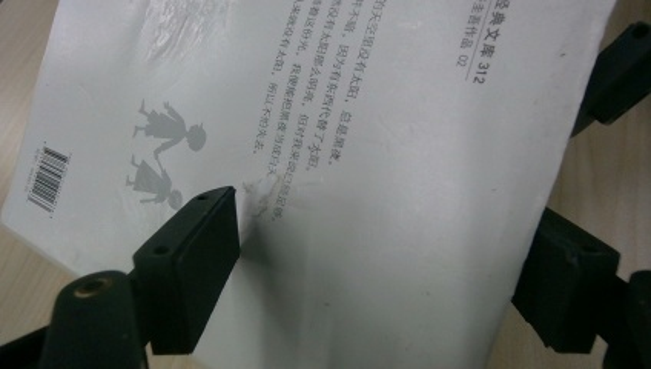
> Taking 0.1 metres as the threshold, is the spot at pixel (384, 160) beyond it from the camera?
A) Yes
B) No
B
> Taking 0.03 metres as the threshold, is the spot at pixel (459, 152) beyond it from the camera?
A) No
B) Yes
B
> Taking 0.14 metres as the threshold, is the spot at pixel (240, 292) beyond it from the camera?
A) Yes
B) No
B
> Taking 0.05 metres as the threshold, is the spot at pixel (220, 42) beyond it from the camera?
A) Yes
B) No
A
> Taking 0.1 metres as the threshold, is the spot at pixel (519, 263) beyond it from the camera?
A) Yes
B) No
B
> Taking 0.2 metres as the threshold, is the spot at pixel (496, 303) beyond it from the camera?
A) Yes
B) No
B
